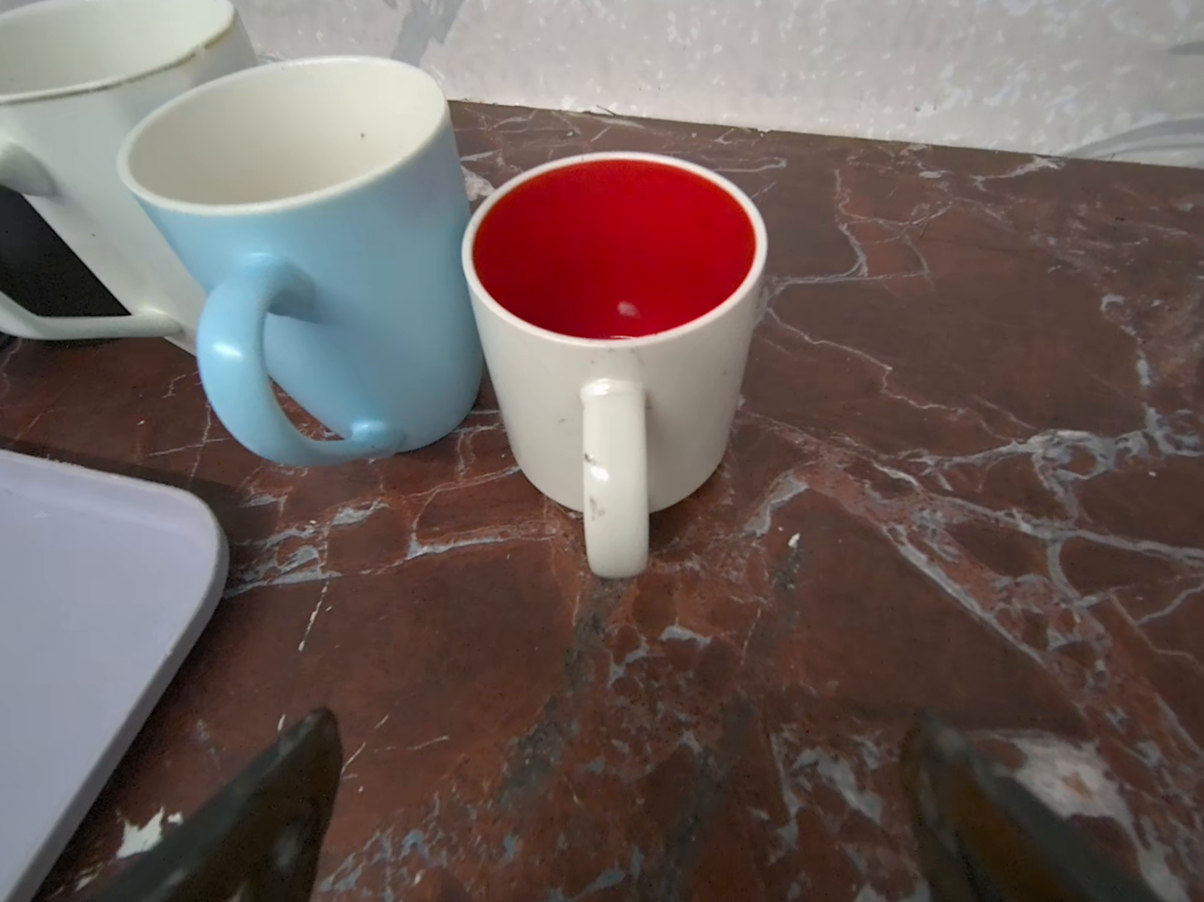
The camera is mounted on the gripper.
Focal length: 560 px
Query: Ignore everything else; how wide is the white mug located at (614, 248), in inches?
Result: ~2.9 in
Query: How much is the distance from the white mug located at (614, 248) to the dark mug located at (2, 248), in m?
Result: ~0.238 m
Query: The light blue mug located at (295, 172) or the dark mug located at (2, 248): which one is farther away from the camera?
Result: the dark mug
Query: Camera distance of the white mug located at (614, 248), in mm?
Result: ~198 mm
